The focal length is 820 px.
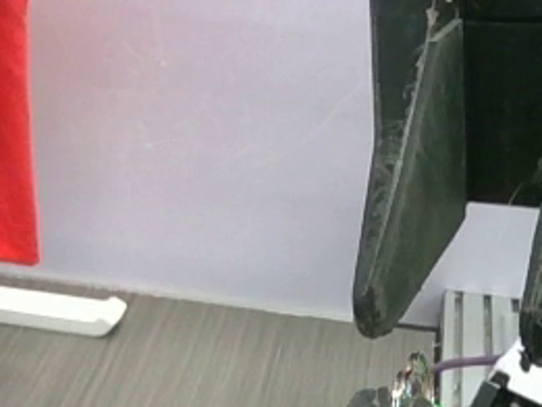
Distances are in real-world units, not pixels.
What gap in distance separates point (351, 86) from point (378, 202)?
579mm

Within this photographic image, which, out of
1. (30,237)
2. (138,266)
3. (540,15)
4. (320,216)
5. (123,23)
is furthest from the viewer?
(138,266)

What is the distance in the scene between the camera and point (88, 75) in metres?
0.780

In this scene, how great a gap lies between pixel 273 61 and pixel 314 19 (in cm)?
5.3

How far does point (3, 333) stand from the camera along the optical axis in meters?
0.768

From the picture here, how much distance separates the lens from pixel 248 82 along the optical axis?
0.753 metres

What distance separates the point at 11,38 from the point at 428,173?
0.435m

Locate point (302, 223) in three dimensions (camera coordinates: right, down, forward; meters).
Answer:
(0.032, 0.021, 0.814)

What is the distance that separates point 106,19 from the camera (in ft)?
2.460

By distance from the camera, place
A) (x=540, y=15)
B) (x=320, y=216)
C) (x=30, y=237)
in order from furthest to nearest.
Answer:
1. (x=320, y=216)
2. (x=30, y=237)
3. (x=540, y=15)

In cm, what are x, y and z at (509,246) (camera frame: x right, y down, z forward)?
(23.6, 4.1, 78.8)

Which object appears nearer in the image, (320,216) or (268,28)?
(268,28)

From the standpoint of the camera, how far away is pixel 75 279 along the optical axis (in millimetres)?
860

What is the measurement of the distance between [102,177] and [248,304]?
0.186 metres

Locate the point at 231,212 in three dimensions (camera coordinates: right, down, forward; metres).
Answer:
(-0.037, 0.011, 0.822)

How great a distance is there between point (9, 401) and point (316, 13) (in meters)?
0.411

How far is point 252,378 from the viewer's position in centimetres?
71.8

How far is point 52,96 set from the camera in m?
0.795

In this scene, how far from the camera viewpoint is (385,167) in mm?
172

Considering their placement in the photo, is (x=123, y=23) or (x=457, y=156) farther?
(x=123, y=23)

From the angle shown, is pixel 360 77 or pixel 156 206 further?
pixel 156 206

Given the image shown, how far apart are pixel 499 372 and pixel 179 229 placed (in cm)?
42.3

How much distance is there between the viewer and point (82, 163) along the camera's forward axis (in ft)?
2.706
